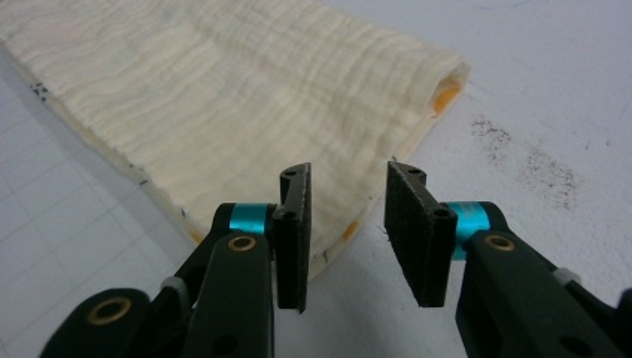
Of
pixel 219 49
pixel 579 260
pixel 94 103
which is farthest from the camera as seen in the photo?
pixel 219 49

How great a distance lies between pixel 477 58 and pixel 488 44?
0.051 ft

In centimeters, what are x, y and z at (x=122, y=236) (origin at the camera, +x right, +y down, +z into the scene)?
(-7.4, 2.2, 12.4)

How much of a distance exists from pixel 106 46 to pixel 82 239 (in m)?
0.123

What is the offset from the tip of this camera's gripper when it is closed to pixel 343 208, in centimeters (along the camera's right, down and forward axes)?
(0.2, 0.5, 1.3)

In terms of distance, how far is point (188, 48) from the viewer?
0.185m

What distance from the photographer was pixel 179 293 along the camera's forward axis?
61 millimetres

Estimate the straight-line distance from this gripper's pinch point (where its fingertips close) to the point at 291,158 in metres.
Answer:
0.038

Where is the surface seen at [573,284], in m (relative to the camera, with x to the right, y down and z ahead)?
(0.050, 0.021, 0.062)

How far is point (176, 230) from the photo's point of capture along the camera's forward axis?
0.411 ft

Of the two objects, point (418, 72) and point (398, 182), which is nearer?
point (398, 182)

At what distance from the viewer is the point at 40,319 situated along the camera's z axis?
10.9 centimetres

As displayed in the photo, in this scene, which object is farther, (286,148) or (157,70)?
(157,70)

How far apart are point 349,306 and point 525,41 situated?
0.582 feet

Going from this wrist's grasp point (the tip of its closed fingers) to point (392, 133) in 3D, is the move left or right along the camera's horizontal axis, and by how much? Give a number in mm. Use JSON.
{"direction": "right", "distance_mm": 24}

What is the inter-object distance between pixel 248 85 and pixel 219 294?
13.3 centimetres

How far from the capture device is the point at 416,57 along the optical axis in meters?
0.145

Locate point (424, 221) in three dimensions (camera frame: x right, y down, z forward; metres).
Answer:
(0.024, 0.010, 0.073)

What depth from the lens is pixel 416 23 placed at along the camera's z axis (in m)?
0.193

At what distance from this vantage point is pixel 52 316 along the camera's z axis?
109 millimetres

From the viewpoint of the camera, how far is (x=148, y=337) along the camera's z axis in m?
0.050

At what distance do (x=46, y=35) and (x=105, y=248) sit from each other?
15.9 centimetres

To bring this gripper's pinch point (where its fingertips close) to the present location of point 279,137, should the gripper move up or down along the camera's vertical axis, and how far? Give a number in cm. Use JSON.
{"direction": "up", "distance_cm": 2.5}

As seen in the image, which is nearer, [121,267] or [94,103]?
[121,267]

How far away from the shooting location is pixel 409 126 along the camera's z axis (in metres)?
0.136

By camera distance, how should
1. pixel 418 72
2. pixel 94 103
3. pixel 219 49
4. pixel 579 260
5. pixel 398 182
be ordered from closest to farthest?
pixel 398 182 → pixel 579 260 → pixel 418 72 → pixel 94 103 → pixel 219 49
